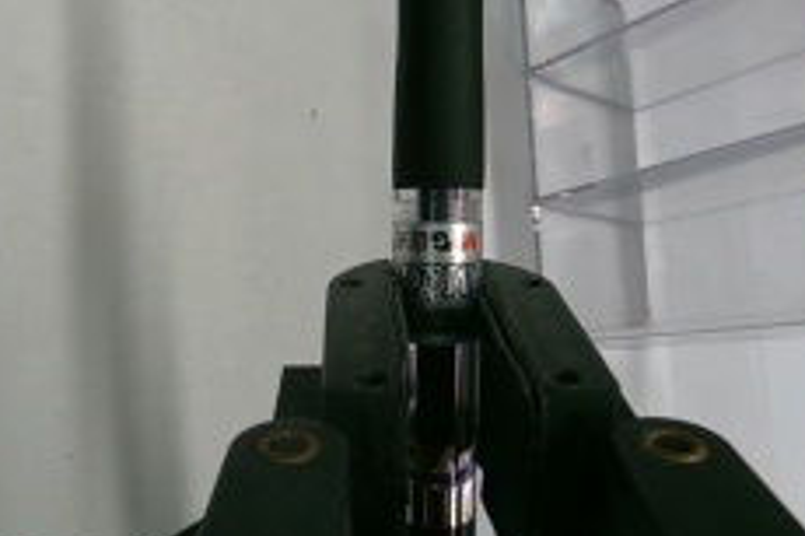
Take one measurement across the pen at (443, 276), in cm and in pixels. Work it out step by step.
Actual span ~ 1.1 cm
Edge pixels: (395, 276), (482, 277)
Apparent span = sqrt((482 - 395)**2 + (277 - 276)**2) = 87 px
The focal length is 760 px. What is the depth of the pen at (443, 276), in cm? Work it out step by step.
Distance = focal length * actual span / apparent span = 760 * 1.1 / 87 = 9.6 cm
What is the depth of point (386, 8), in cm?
20.7
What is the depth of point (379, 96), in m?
0.20
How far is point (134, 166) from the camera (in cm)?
15.7
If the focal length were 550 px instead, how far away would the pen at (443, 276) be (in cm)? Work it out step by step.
Distance = focal length * actual span / apparent span = 550 * 1.1 / 87 = 7.0 cm
